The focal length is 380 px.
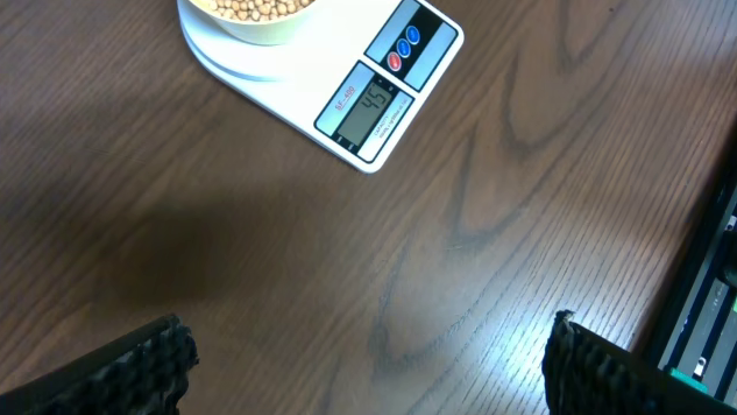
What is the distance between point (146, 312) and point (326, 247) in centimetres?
14.5

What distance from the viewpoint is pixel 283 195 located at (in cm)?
30.6

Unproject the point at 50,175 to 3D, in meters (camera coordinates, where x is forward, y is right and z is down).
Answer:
(0.302, -0.254, -0.026)

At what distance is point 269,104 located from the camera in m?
0.30

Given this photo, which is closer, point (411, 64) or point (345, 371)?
point (345, 371)

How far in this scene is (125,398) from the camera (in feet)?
0.24

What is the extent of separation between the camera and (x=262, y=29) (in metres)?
0.25

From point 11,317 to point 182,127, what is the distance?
7.45 inches

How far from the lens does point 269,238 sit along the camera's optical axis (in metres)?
0.30

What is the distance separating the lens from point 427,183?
12.30 inches

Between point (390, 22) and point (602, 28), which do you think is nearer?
point (390, 22)

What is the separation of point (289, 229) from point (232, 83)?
0.12 metres

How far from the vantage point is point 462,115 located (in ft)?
1.06

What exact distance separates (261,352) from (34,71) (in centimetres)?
30.0

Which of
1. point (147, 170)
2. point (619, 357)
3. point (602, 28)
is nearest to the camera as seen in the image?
point (619, 357)

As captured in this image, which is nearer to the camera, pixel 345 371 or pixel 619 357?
pixel 619 357

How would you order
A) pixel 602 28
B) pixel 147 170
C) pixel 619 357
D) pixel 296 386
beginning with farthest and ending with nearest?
pixel 602 28 → pixel 147 170 → pixel 296 386 → pixel 619 357

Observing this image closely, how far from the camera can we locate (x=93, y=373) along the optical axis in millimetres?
66

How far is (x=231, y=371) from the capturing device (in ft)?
0.92

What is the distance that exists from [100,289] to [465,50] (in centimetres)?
35.7

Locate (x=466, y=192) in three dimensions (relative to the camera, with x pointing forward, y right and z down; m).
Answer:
(0.312, 0.081, -0.012)

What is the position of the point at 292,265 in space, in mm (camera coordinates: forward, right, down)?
(297, -59, 45)

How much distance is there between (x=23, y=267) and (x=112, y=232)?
0.226 ft
